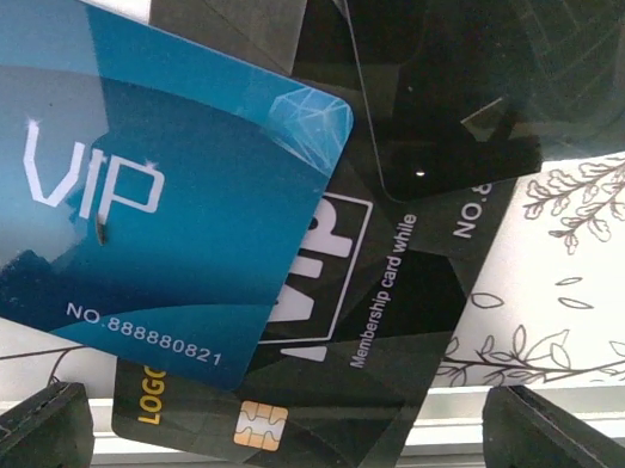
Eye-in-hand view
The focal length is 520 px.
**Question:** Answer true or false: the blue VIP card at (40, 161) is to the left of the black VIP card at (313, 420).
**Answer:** True

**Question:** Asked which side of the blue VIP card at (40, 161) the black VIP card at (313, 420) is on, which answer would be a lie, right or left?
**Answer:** Left

